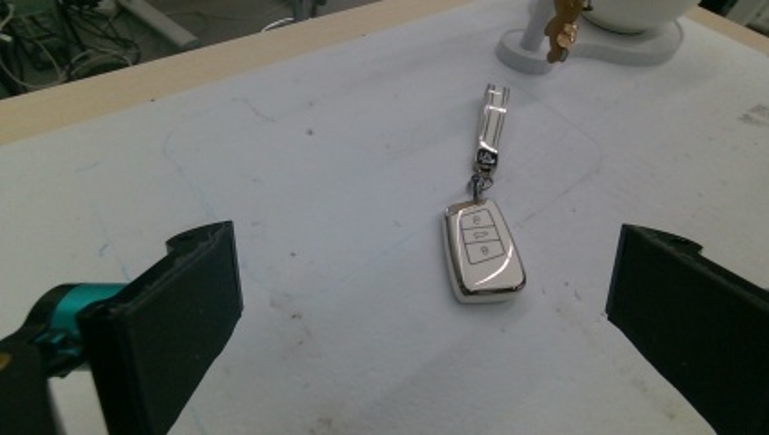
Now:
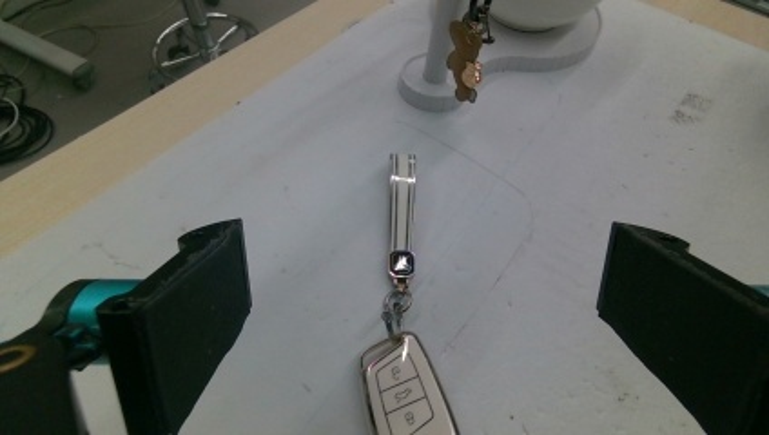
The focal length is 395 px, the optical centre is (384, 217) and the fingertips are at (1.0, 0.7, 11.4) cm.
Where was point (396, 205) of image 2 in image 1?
[487, 122]
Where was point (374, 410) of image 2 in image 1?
[454, 241]
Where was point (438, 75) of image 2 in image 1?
[533, 44]
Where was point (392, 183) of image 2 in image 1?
[486, 110]
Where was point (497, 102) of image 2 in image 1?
[581, 77]
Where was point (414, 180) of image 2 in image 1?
[505, 110]
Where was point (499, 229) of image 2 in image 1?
[571, 159]
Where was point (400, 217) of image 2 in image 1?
[489, 131]
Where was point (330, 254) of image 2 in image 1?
[427, 144]
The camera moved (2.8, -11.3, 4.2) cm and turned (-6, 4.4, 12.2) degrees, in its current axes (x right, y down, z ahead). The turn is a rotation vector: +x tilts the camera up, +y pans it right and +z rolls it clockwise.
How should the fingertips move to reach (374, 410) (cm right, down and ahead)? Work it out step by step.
Same point in image 1: (454, 241)
Lens distortion: small
Corrected for the turn = (454, 241) rotated by (6, -4.4, -12.2) degrees = (422, 188)
Shift in y = 188 - 410 = -222 px
Pixels from centre = 188 - 217 = -29 px
Depth = (focal length * move down - pixels from centre * move ahead) / shift = (395 * (-11.3) - (-29) * 4.2) / (-222) = (-4463.5 - (-121.8)) / (-222) = -4341.7 / (-222) = 19.6 cm
Right of the camera = (x - centre x) * depth / focal length = (374 - 384) * 19.6 / 395 = -0.5 cm
Down from the camera = (y - centre y) * depth / focal length = (410 - 217) * 19.6 / 395 = 9.6 cm
From the fingertips = (right, down, depth) - fingertips = (-0.5, 9.6, 19.6) - (1.0, 0.7, 11.4) = (-1.5, 8.9, 8.2) cm
Between the fingers? no
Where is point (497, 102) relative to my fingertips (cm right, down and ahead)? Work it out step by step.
Same point in image 1: (581, 77)
Lens distortion: small
Corrected for the turn = (581, 77) rotated by (6, -4.4, -12.2) degrees = (515, -3)
Shift in y = -3 - 102 = -105 px
Pixels from centre = -3 - 217 = -220 px
Depth = (focal length * move down - pixels from centre * move ahead) / shift = (395 * (-11.3) - (-220) * 4.2) / (-105) = (-4463.5 - (-924)) / (-105) = -3539.5 / (-105) = 33.7 cm
Right of the camera = (x - centre x) * depth / focal length = (497 - 384) * 33.7 / 395 = 9.6 cm
Down from the camera = (y - centre y) * depth / focal length = (102 - 217) * 33.7 / 395 = -9.8 cm
From the fingertips = (right, down, depth) - fingertips = (9.6, -9.8, 33.7) - (1.0, 0.7, 11.4) = (8.6, -10.5, 22.3) cm
Between the fingers? no
